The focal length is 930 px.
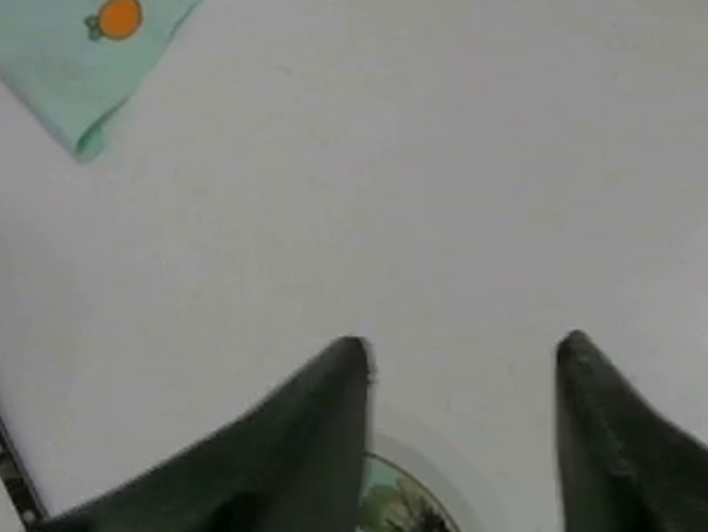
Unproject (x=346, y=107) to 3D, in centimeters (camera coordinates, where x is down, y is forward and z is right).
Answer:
(-9.5, 56.1, -0.3)

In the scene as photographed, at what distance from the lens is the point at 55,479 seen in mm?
556

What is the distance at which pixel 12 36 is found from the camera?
2.192 ft

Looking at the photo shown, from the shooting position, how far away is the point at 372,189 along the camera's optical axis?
53.9cm

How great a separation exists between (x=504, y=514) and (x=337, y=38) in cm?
30.1

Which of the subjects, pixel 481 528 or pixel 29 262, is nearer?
pixel 481 528

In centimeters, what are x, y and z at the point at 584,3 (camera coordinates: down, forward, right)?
(-15.5, 53.0, 13.5)

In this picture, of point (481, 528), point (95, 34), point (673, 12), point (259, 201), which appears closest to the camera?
point (481, 528)

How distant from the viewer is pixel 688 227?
0.473 meters

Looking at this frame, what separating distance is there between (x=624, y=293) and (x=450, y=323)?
9.5cm

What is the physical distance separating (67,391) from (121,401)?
36 mm

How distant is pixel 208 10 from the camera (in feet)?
2.030

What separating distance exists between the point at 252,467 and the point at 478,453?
399 mm

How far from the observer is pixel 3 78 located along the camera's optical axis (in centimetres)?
66.0

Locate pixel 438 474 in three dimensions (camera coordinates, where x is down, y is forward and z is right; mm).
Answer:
(107, 482, 44)

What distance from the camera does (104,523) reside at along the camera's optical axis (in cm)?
8.1

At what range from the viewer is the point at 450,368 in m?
0.495

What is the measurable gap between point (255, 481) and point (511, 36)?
48.5cm

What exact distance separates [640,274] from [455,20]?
0.194 metres

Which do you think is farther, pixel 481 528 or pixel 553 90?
pixel 553 90

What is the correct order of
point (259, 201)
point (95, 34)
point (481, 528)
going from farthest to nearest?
point (95, 34) → point (259, 201) → point (481, 528)

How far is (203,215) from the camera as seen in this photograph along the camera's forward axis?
1.882ft
